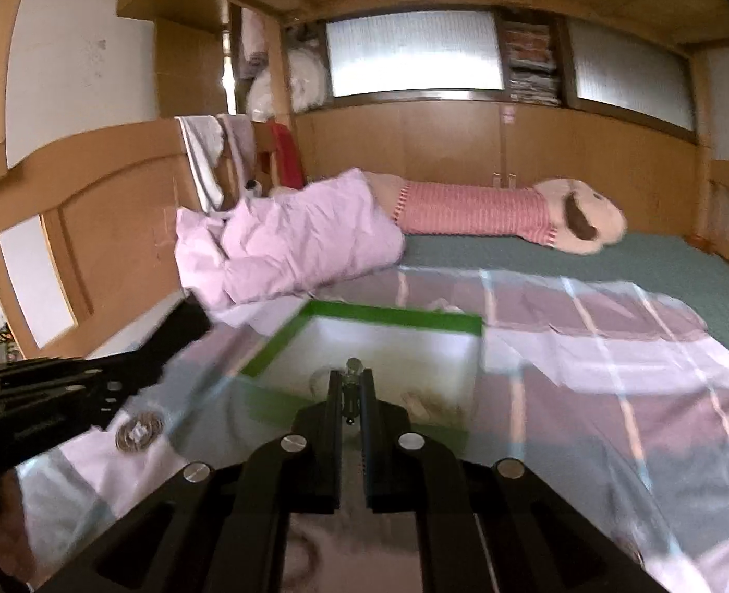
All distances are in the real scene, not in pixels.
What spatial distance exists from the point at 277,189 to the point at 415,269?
2.085ft

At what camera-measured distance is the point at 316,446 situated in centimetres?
7.8

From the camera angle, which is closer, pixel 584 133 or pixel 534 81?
pixel 584 133

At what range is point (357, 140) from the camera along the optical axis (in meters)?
1.189

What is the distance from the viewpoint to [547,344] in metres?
0.462

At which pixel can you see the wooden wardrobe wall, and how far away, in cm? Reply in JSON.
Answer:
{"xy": [436, 135], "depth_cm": 111.0}

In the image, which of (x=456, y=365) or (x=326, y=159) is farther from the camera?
(x=326, y=159)

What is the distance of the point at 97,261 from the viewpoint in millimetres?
484

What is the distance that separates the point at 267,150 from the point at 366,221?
0.599 meters

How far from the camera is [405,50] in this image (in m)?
1.031

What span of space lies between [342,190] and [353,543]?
0.782 metres

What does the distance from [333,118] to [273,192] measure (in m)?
0.420

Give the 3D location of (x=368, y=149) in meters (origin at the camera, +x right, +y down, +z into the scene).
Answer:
(0.019, -0.590, 1.199)

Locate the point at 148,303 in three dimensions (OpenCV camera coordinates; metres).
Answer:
(-0.503, 0.015, 0.629)

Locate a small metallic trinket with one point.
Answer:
(353, 371)

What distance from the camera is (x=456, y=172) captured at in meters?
1.157

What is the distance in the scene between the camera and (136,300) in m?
0.593

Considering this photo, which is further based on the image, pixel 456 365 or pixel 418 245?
pixel 418 245

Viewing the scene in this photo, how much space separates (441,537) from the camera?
0.044m
